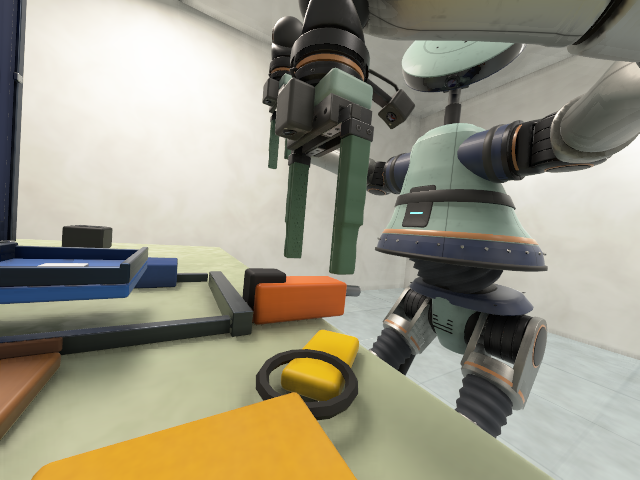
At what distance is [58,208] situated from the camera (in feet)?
6.67

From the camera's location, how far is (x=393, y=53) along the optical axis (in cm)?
277.3

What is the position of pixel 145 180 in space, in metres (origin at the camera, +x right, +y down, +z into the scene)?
(-1.685, -0.575, 2.316)

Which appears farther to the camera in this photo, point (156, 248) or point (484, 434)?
point (156, 248)

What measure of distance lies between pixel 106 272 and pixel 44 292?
4.2cm

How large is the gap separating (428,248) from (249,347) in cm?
42.2

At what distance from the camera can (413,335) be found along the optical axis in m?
0.73

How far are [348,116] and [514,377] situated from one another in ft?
2.11

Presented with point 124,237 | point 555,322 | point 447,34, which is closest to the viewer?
point 447,34

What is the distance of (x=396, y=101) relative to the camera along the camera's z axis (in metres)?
0.23

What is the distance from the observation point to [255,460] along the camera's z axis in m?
0.09

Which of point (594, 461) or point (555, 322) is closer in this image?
point (594, 461)

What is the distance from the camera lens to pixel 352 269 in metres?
0.18

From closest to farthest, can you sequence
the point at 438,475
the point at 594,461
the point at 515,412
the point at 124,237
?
1. the point at 438,475
2. the point at 594,461
3. the point at 515,412
4. the point at 124,237

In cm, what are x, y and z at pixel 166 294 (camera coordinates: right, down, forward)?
(-26.8, 9.5, 41.9)

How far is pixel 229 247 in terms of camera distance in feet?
9.03

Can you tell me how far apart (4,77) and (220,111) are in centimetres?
234.0

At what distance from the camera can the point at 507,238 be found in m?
0.48

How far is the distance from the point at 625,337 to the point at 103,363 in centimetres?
363.1

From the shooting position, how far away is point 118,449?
90 mm

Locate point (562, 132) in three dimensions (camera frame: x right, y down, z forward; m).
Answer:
(0.363, -0.161, 0.359)

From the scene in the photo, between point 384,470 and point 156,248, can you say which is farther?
point 156,248

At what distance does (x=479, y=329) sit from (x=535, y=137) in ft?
1.46
